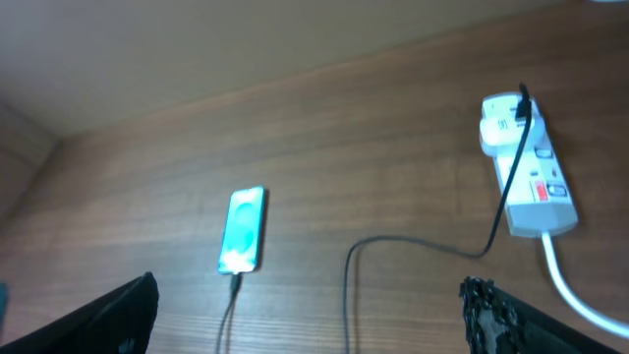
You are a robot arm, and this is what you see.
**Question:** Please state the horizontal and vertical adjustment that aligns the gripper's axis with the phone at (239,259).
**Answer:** You'd move 0.113 m to the left and 0.248 m down.

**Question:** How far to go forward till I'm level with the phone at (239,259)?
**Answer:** Still 0.320 m.

